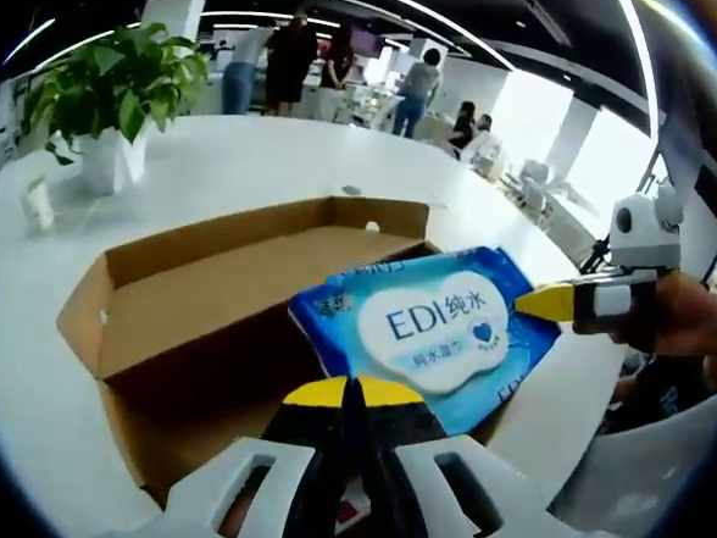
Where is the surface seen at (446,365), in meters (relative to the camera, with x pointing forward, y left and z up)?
(0.133, -0.050, -0.055)

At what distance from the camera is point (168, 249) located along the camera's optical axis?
0.690ft

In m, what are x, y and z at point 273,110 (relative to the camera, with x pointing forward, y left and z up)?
(2.265, 0.898, 1.681)

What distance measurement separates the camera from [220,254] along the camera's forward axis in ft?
0.832

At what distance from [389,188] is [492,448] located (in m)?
0.516

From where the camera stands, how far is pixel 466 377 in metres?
0.130

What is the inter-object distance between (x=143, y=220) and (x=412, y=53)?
6899 mm

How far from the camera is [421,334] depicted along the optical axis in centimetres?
14.2

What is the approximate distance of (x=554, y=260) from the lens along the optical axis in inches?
22.94

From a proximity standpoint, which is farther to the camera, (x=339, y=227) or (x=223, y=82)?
(x=223, y=82)

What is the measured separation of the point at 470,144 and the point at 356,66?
1801 millimetres

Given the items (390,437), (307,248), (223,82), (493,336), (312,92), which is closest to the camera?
(390,437)

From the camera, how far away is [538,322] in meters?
0.158

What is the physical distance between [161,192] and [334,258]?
35.5cm

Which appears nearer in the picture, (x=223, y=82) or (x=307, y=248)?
(x=307, y=248)

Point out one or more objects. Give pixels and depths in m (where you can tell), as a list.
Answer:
- potted plant (103, 83)
- open brown cardboard shoe box (201, 295): 0.164 m
- round white table (235, 156): 0.484 m
- small white cup (39, 204)

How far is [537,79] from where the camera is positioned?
3232 millimetres

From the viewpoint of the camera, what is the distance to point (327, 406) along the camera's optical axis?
83mm
